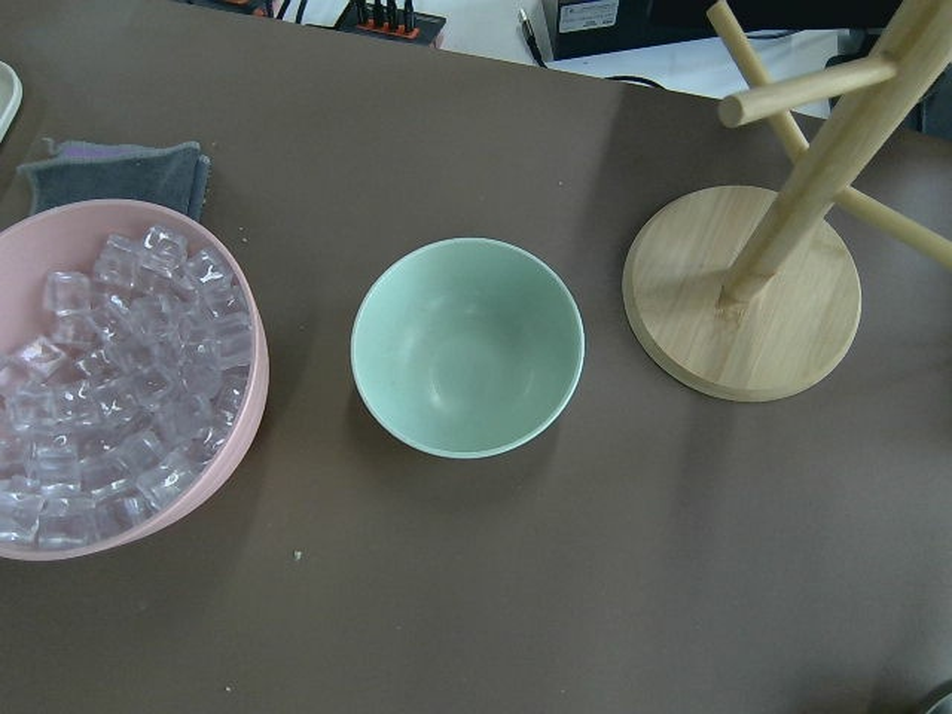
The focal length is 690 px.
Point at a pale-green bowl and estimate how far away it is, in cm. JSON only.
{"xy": [467, 341], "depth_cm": 44.4}
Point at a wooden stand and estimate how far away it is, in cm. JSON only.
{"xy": [741, 283], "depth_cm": 41.8}
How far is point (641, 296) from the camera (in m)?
0.445
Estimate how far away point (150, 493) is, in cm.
34.9
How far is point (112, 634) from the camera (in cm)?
40.8
